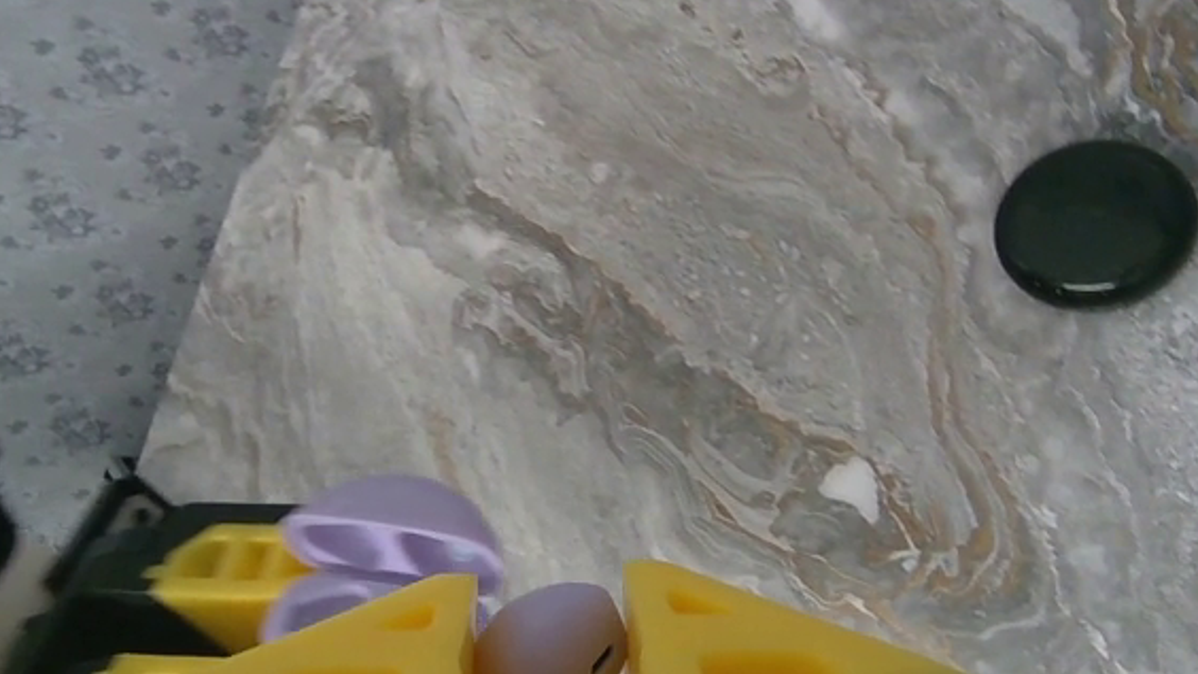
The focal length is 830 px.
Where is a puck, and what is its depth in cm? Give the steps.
Location: (1097, 222)
Edge pixels: (1097, 141), (1097, 307)
Span in the image = 307 - 141 = 166 px
Actual span ~ 4.7 cm
Distance = focal length * actual span / span in the image = 830 * 4.7 / 166 = 23.5 cm
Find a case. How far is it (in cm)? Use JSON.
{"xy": [379, 538], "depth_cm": 16.6}
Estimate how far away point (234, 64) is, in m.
0.671
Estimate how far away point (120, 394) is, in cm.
69.9
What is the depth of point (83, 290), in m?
0.653
